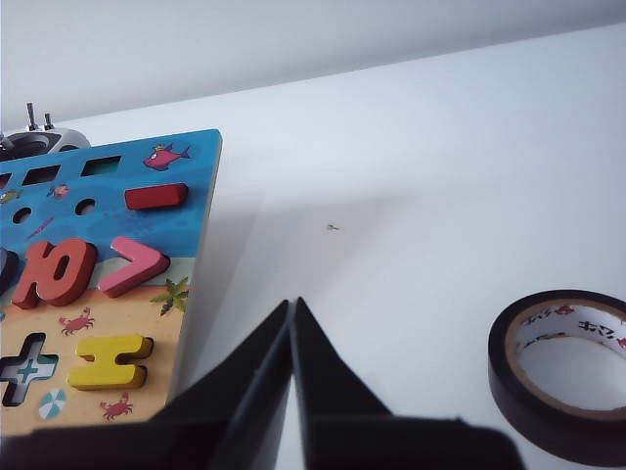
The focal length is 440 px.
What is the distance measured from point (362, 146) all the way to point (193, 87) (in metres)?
0.31

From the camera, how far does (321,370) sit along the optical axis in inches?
3.76

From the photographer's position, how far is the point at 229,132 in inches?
17.57

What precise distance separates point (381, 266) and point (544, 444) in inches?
4.47

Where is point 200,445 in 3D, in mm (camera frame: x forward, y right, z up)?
(65, -17, -31)

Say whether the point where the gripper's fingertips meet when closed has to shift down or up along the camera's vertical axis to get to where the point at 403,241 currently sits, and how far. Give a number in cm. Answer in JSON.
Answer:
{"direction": "up", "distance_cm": 2.0}

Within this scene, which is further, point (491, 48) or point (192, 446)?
point (491, 48)

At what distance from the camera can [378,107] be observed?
40.9 cm

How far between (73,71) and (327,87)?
0.34 meters

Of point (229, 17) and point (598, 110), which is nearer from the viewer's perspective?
point (598, 110)

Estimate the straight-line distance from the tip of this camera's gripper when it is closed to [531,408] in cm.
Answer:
8.7

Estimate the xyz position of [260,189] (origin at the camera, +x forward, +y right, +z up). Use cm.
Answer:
(34.0, -4.5, 3.5)

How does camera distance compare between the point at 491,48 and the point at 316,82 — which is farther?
the point at 316,82

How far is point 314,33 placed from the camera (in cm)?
50.7

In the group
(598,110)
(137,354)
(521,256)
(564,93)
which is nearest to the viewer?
(137,354)

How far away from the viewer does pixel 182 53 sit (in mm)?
541

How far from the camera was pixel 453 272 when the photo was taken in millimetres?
228

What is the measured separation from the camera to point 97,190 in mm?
273

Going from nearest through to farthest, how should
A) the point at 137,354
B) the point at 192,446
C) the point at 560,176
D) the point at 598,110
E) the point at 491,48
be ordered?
the point at 192,446
the point at 137,354
the point at 560,176
the point at 598,110
the point at 491,48

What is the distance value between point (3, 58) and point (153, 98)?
0.650 ft

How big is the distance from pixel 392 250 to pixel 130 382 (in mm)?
147

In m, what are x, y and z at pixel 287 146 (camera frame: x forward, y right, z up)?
(0.389, -0.028, 0.077)

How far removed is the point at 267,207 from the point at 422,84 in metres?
0.21

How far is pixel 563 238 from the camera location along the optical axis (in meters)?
0.23

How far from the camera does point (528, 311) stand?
0.18 metres

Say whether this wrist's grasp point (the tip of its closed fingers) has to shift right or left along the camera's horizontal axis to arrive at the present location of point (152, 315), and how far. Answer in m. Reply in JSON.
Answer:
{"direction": "left", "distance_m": 0.072}

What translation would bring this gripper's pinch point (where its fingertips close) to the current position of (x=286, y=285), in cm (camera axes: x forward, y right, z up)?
(11.2, -1.0, -0.4)
